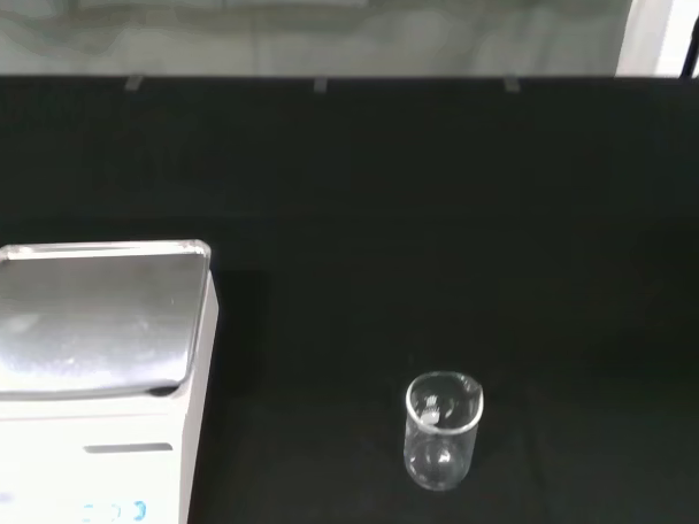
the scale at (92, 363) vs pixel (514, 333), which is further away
pixel (514, 333)
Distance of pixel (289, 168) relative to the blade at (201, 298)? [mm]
not visible
